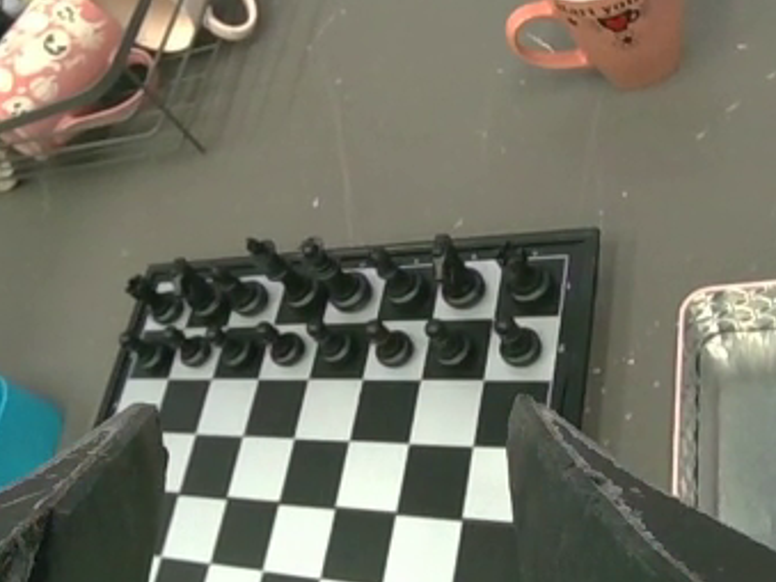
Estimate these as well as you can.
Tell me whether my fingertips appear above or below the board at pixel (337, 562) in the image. The fingertips appear above the board at pixel (337, 562) in the image.
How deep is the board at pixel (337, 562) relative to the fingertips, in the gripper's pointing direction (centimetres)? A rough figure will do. 11 cm along the approach axis.
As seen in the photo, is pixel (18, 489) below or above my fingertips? Pixel (18, 489) appears below the fingertips in the photo.
